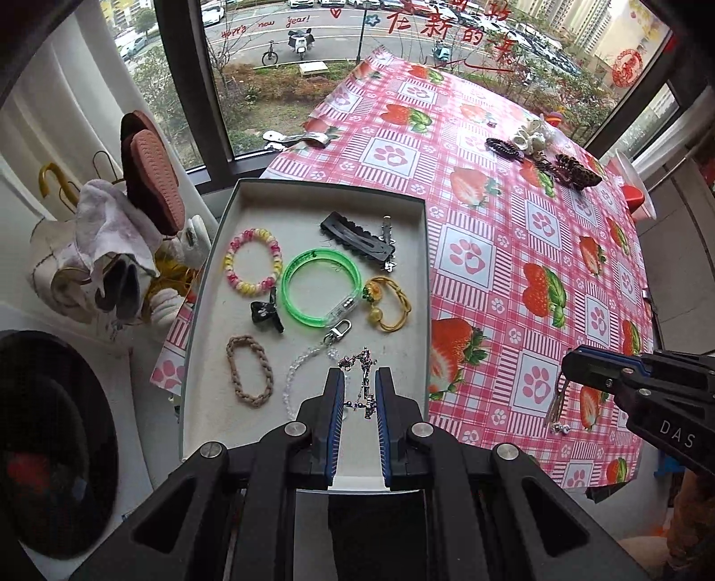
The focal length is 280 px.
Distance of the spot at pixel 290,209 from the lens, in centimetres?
29.5 cm.
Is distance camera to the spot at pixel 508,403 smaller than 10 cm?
No.
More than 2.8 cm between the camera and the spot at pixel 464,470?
Yes.
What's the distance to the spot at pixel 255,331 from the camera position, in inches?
10.0 in.
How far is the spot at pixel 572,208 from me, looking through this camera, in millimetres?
392 mm.
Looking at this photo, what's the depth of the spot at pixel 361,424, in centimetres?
24.2 cm.
